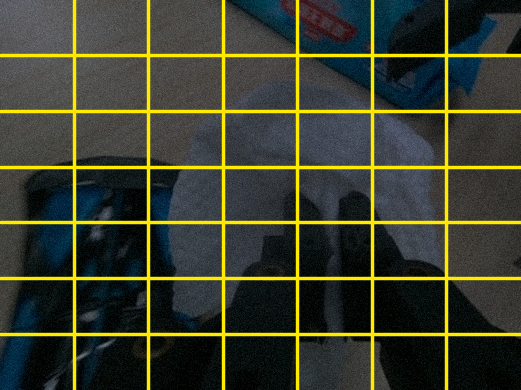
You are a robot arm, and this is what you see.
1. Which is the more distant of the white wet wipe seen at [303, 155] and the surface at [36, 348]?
The more distant is the surface at [36, 348].
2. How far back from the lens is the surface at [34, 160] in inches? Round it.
7 inches, roughly.
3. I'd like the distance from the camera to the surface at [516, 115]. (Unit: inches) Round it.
The depth is 11 inches.
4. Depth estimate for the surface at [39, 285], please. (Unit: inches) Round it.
About 5 inches.
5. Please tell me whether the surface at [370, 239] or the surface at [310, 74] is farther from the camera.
The more distant is the surface at [310, 74].
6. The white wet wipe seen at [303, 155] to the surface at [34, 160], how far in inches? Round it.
Straight line: 6 inches.
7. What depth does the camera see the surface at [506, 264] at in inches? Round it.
I'd estimate 8 inches.
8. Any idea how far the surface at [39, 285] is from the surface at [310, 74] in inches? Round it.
The distance is about 8 inches.
